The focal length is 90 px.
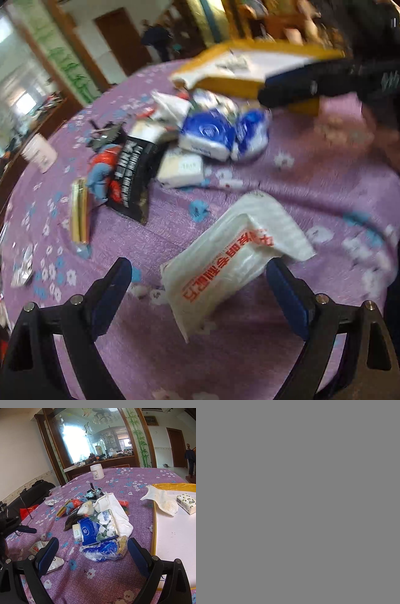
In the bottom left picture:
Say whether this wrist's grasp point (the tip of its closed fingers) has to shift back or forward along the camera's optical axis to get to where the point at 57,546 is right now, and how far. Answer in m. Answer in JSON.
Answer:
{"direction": "back", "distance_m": 0.032}

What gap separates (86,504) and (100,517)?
0.072 metres

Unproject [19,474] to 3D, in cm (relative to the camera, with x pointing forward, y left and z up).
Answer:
(110.0, 134.5, 58.4)

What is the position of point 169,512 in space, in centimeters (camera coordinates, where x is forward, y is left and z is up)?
(18.3, -18.0, -1.3)

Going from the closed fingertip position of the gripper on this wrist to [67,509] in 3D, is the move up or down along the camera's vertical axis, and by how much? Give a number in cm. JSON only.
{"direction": "up", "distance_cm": 3.5}

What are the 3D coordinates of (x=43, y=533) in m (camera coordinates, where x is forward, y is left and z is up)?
(0.275, 0.190, -0.094)

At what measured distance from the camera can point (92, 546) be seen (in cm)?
17.0

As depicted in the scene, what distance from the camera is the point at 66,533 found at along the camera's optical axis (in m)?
0.249

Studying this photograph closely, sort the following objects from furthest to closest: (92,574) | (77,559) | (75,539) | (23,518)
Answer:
(23,518), (75,539), (77,559), (92,574)

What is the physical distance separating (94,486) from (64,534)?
0.371m

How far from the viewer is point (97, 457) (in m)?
1.288

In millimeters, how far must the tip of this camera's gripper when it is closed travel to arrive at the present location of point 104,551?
35

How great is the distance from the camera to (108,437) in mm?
1135

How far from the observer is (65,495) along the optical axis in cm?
55.3

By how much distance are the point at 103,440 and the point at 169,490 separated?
136.4 centimetres

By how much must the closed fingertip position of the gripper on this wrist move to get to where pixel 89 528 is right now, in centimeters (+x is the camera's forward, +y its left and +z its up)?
(4.8, 1.0, 0.2)

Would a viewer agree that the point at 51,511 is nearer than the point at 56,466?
Yes

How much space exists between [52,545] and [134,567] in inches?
5.24

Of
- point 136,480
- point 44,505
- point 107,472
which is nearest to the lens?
point 136,480

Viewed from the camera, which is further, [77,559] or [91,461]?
[91,461]

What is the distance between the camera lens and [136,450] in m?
1.015

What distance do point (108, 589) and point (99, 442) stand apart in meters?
1.627

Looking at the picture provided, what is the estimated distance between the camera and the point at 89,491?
340 mm

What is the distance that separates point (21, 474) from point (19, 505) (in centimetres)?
60.9

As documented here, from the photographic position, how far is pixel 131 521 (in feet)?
0.742

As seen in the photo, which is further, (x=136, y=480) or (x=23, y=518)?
(x=23, y=518)

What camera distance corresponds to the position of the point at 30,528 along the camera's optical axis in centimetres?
18.5
